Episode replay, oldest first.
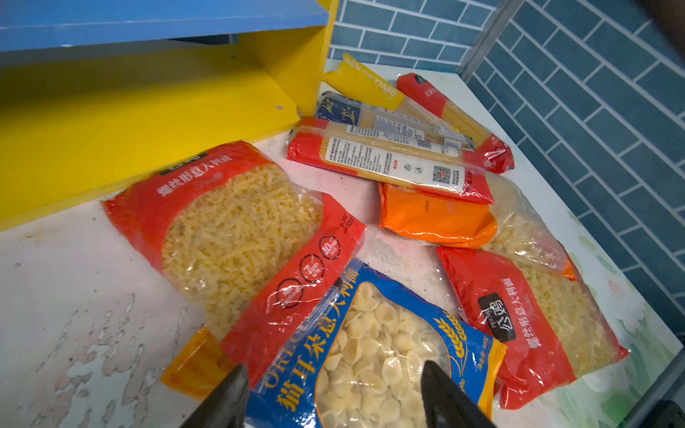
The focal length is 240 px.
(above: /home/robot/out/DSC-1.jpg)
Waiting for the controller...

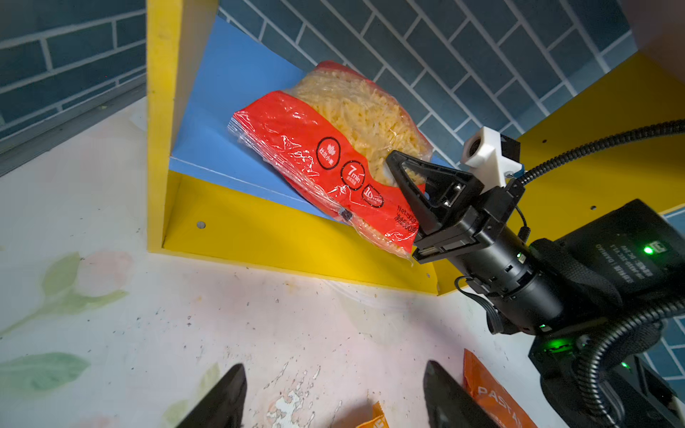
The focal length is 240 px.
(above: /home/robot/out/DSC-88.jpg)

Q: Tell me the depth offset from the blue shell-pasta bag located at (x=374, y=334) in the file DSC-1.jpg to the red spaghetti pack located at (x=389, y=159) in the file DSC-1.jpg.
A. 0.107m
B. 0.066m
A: A
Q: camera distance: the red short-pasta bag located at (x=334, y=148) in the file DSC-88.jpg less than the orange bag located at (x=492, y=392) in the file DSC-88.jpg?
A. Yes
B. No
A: A
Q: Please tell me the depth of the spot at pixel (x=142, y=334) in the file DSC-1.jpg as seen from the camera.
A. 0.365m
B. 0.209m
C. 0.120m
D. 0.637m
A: B
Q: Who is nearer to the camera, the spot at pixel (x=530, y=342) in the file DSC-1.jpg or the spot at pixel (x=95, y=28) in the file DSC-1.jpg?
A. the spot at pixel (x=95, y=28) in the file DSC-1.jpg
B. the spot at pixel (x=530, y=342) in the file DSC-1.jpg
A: A
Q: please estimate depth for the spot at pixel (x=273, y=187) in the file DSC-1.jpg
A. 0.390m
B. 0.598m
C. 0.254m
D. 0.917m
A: C
